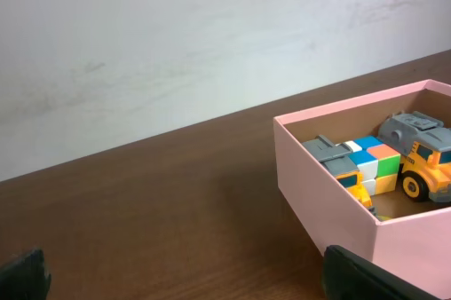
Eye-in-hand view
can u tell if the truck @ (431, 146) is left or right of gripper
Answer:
Right
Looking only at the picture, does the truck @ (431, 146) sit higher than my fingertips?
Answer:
Yes
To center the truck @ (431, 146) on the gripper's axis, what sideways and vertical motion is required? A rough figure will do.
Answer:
Right 24 centimeters and down 4 centimeters
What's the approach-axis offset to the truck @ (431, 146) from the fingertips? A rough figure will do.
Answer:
19 centimeters
